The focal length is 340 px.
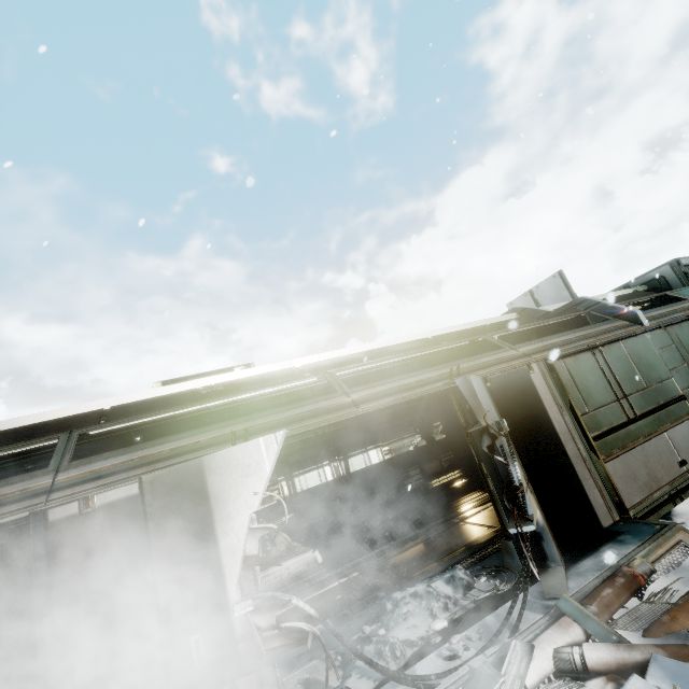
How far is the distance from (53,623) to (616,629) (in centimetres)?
536

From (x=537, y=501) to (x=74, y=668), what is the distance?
553cm

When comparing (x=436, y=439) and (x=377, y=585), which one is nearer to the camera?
(x=377, y=585)

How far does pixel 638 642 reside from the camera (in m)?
3.40

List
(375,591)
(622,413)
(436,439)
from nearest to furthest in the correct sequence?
(622,413) < (375,591) < (436,439)

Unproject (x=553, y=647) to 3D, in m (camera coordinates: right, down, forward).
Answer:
(2.02, 2.92, 3.32)

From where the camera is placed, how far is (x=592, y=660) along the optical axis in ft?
10.1

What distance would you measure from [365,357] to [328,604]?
16.6 feet

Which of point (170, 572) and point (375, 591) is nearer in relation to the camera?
point (170, 572)

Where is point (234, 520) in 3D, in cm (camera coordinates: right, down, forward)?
(-105, 168, 329)

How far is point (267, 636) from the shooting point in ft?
10.5

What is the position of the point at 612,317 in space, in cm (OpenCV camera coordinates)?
(640, -66, 824)

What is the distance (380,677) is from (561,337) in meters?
6.55

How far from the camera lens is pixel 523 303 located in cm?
1850

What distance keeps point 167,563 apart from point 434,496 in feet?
31.9

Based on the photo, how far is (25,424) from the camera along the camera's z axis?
232 inches

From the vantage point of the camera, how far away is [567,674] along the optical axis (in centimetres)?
314

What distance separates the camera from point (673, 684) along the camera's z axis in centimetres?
261

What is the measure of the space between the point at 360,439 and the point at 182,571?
10.3 metres

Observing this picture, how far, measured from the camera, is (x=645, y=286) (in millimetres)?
13445

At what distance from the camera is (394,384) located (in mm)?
5492

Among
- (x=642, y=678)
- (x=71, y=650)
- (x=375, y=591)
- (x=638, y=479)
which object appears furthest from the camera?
(x=375, y=591)
